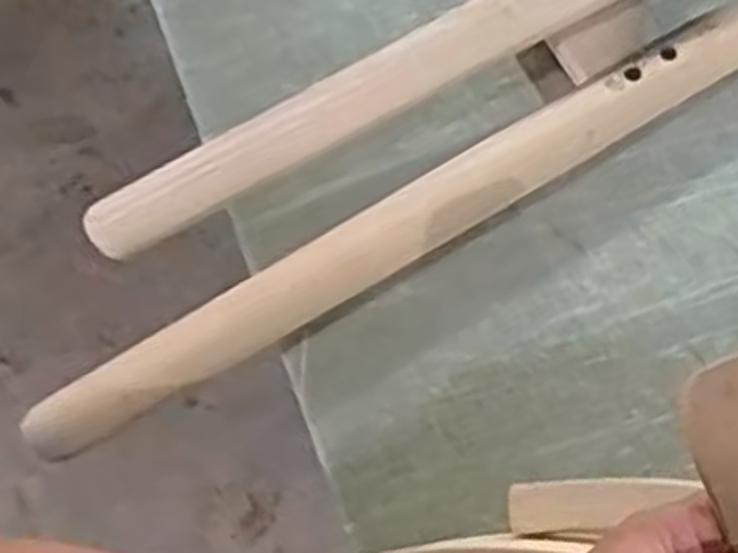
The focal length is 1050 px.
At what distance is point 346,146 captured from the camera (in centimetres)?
60.5

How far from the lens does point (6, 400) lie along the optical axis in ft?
5.074

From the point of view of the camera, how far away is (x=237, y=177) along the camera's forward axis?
1.942 ft

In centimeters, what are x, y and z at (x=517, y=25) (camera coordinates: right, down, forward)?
(8.4, -13.9, 58.4)

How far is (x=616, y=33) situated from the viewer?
613mm

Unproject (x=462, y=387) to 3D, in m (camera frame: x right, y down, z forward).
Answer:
(0.051, 0.059, 0.559)

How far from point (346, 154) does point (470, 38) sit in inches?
3.73

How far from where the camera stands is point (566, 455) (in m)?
0.535

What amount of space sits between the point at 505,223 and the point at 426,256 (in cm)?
4.8

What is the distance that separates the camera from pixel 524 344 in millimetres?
563

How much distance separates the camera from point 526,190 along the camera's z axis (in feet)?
1.912

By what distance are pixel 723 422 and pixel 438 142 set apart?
313 mm

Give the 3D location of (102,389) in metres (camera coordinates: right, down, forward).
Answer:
(-0.123, 0.056, 0.552)

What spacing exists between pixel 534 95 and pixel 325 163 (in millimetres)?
134

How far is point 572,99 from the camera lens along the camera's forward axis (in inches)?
22.76

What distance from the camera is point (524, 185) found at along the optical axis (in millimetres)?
580

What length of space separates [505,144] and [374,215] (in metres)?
0.082

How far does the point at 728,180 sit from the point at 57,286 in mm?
1247
